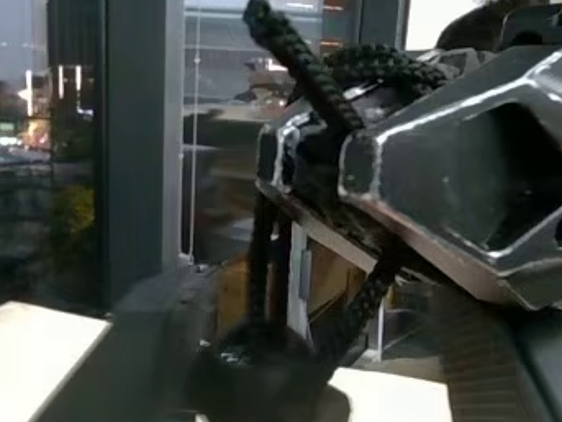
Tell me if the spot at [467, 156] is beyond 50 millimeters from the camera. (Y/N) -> Y.
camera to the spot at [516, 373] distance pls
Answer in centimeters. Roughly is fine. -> 7 centimeters.
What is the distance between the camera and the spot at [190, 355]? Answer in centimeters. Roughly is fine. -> 8 centimeters.
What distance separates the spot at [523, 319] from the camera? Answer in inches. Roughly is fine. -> 3 inches.
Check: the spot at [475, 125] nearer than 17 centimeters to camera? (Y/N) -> Y.
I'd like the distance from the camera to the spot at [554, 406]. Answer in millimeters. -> 69 millimeters.
